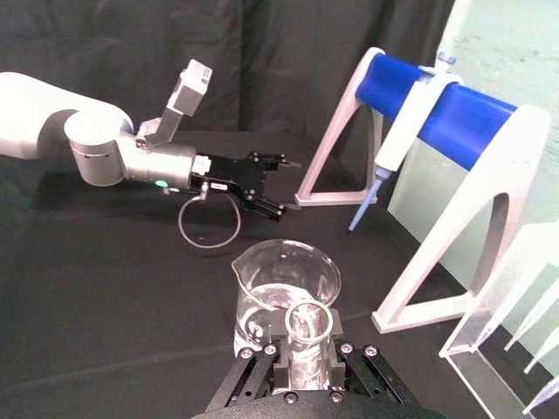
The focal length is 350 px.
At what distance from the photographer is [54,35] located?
68.1 cm

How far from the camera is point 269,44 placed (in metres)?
0.807

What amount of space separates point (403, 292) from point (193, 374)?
242 millimetres

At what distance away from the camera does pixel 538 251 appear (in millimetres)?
297

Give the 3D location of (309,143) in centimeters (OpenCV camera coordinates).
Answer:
(8.0, -17.4, 89.8)

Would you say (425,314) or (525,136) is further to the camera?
(425,314)

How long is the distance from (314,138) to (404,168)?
30.6 cm

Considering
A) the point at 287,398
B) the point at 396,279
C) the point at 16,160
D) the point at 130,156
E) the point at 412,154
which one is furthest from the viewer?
the point at 412,154

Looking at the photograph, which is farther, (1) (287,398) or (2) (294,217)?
(2) (294,217)

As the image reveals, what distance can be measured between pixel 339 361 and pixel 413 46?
89.3 centimetres

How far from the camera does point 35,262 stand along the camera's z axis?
0.432 meters

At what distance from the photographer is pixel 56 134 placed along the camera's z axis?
431 mm

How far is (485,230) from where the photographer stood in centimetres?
79.4

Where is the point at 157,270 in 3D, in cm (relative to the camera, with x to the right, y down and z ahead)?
(-15.9, 7.9, 45.0)

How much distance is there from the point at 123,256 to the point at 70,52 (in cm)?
50.7

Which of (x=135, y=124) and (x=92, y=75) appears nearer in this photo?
(x=92, y=75)

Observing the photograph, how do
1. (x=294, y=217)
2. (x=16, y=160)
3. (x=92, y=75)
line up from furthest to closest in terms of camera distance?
(x=16, y=160), (x=92, y=75), (x=294, y=217)

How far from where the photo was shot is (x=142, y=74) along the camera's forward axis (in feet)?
2.483

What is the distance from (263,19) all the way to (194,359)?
0.724 m

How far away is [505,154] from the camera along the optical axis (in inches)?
11.98

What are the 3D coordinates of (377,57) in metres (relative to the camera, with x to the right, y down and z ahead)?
(0.145, -0.226, 0.504)

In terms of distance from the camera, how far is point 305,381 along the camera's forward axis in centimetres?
14.1

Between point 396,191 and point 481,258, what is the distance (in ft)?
2.259
